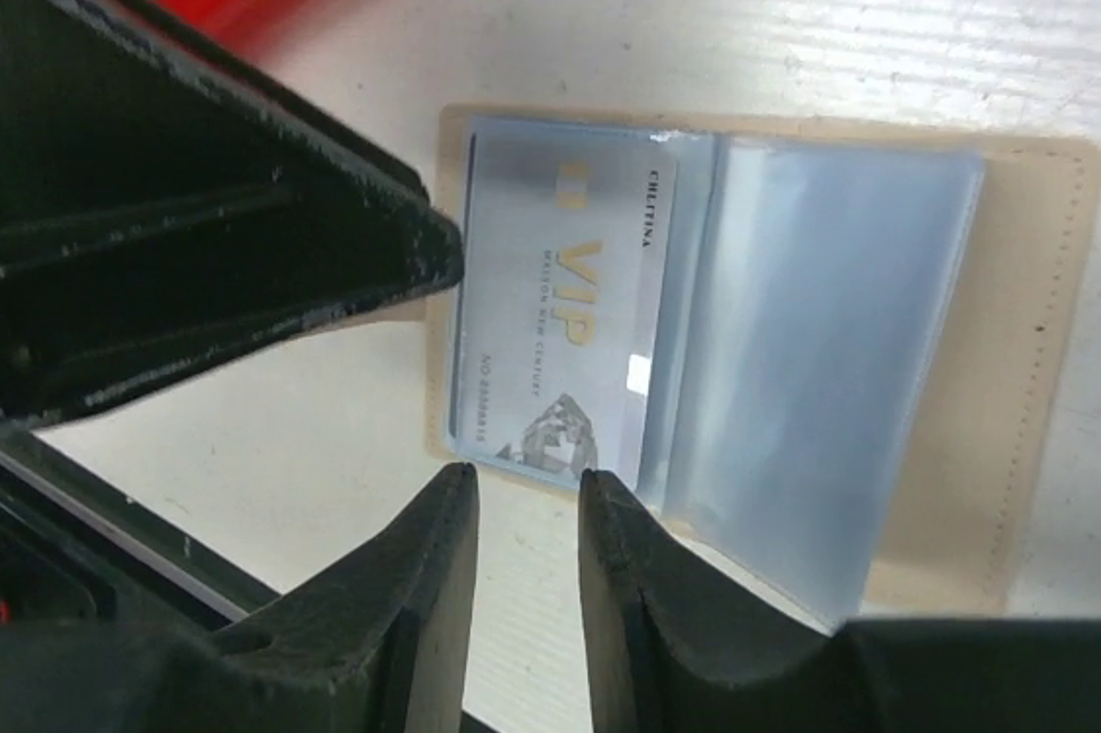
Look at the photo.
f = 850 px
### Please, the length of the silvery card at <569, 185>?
9.5 cm

